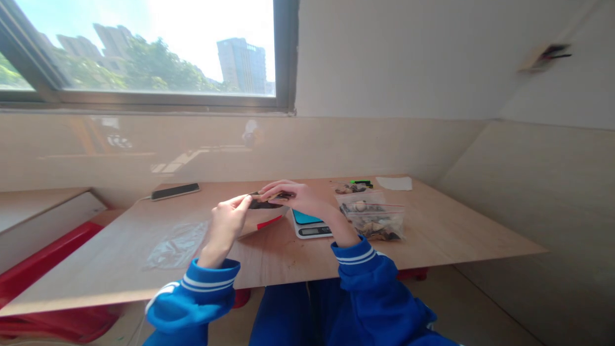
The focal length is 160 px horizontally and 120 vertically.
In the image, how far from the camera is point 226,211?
0.25 metres

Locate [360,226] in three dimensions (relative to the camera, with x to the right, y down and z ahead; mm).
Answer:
(152, 210, 470)

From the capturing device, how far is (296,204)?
0.28 m

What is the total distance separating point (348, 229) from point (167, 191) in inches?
28.19

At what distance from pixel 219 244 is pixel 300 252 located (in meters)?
0.26

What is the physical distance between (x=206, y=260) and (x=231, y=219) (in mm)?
75

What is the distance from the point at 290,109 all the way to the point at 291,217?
509mm

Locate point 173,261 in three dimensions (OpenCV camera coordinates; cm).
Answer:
(-31.7, 27.9, 33.9)

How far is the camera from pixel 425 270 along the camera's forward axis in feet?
2.84

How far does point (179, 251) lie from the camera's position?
0.37 metres

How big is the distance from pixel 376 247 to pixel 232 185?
604 millimetres

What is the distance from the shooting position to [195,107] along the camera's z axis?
828mm

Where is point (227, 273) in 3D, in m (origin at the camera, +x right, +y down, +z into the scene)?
(-0.110, 0.185, 0.203)

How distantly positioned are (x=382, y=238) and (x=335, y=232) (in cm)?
27.5

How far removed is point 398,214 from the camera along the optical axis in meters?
0.51

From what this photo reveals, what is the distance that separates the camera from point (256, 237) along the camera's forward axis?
1.429ft

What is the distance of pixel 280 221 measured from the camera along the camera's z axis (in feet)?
1.61

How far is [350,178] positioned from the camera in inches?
34.40
